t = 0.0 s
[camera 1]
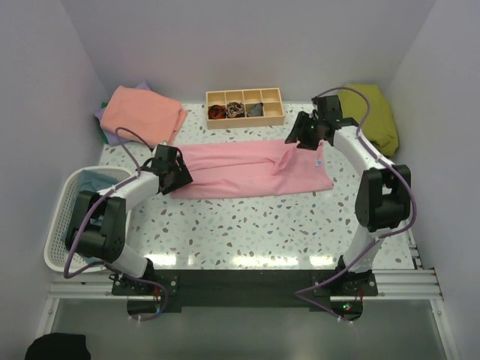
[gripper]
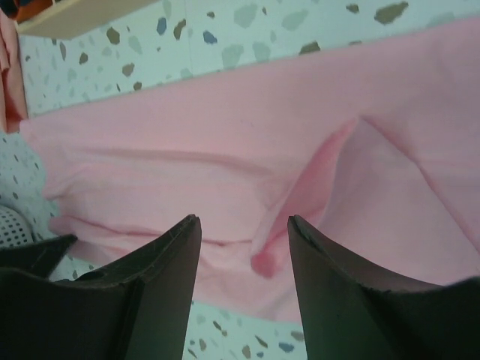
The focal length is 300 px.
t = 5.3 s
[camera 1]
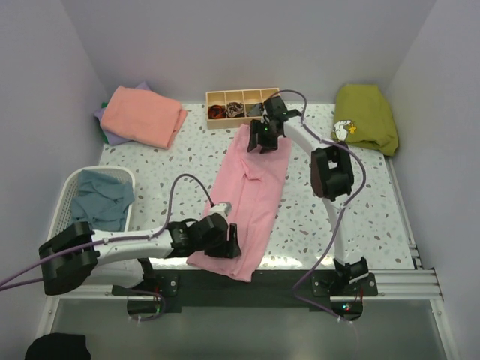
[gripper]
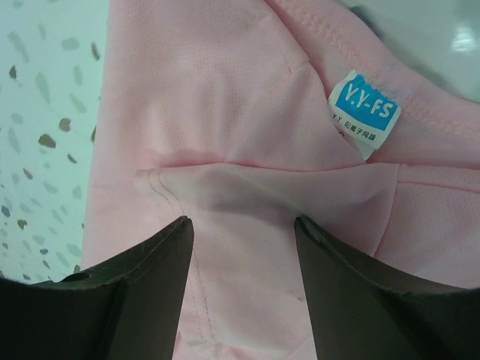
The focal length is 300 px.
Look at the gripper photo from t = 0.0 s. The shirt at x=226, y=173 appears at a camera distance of twenty-nine centimetres.
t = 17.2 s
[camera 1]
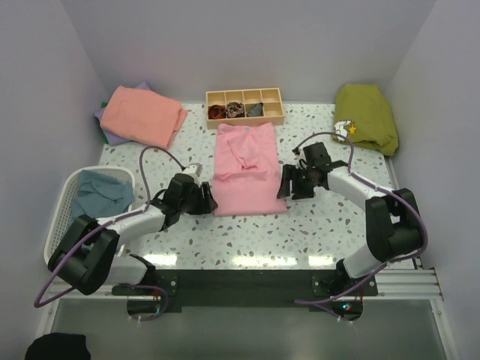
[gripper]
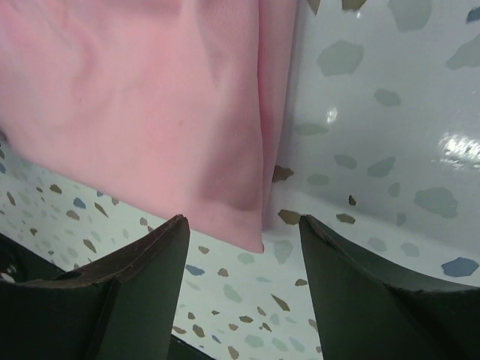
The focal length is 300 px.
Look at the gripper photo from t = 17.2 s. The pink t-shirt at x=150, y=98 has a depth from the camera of seventeen centimetres.
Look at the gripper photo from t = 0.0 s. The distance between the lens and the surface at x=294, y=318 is twenty-nine centimetres.
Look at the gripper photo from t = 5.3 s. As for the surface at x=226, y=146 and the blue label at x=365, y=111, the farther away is the surface at x=226, y=146.
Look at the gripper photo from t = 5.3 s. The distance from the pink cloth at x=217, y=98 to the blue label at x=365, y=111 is six centimetres.
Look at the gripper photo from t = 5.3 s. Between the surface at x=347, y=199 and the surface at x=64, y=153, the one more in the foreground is the surface at x=347, y=199.
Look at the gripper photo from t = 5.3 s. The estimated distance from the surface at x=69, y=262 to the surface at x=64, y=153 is thirteen centimetres.
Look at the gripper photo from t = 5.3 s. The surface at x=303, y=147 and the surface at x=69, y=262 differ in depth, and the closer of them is the surface at x=303, y=147.
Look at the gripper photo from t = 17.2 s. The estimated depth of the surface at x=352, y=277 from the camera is eight centimetres.
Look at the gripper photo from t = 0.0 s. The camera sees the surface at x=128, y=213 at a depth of thirty-nine centimetres.
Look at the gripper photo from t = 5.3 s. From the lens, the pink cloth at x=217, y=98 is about thirteen centimetres away.
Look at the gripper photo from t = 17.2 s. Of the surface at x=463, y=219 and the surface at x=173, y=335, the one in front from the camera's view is the surface at x=463, y=219.
